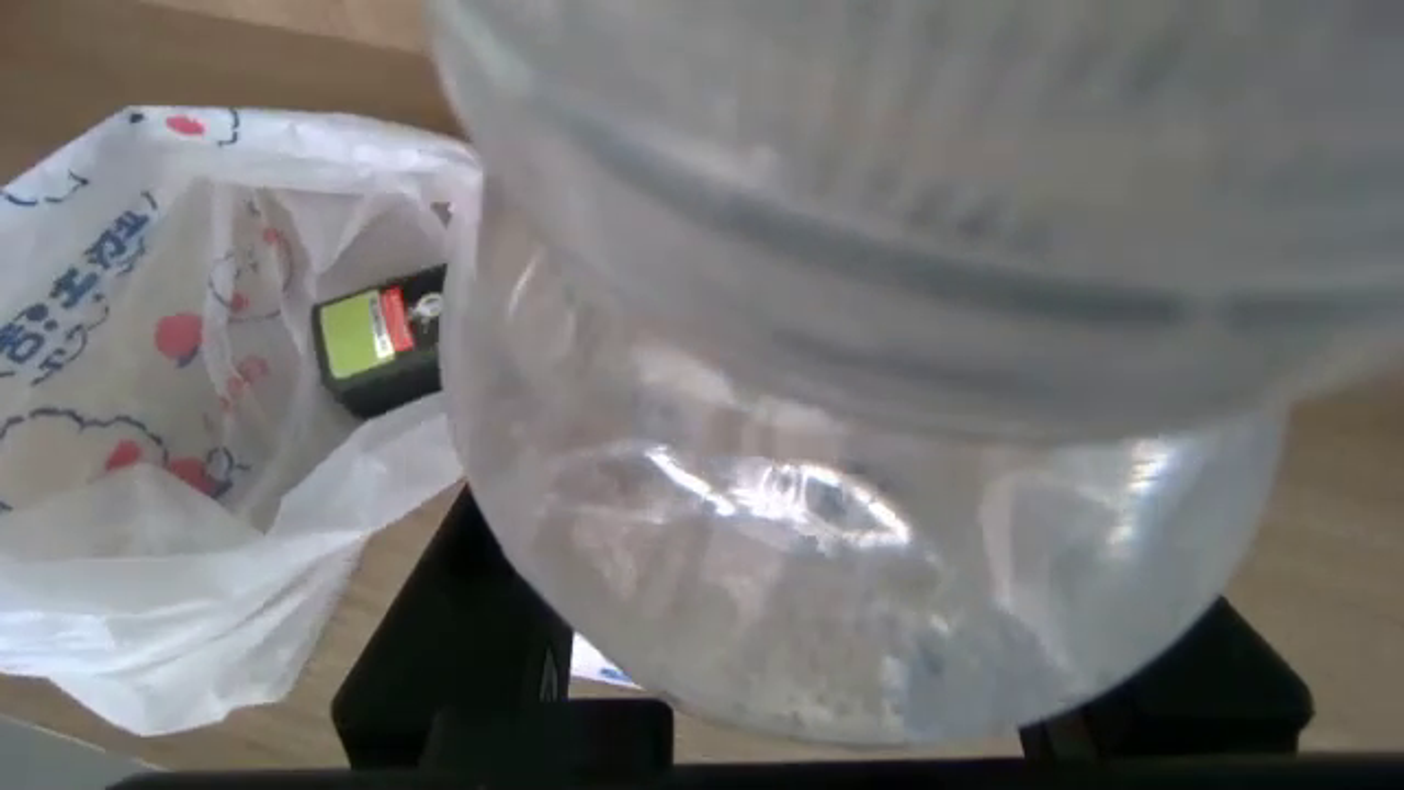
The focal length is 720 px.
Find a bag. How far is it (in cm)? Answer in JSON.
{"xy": [202, 490], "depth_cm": 37.6}
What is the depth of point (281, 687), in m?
0.329
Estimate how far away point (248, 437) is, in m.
0.396
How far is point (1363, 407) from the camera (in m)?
0.430
